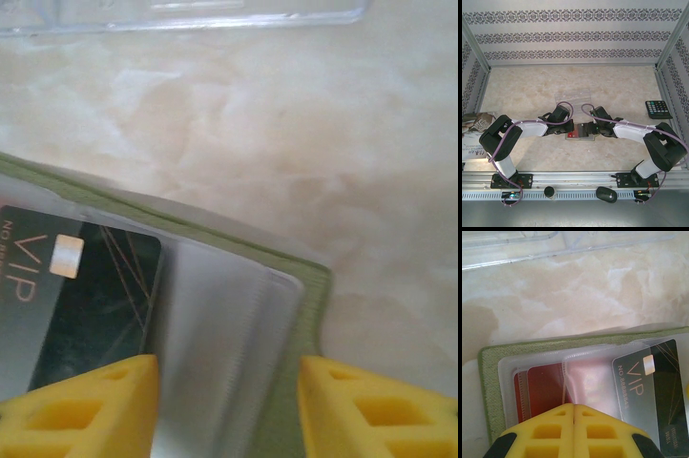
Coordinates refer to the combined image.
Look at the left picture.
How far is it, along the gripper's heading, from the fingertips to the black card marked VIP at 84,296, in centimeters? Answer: 1.7 cm
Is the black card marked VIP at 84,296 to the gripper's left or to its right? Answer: Left
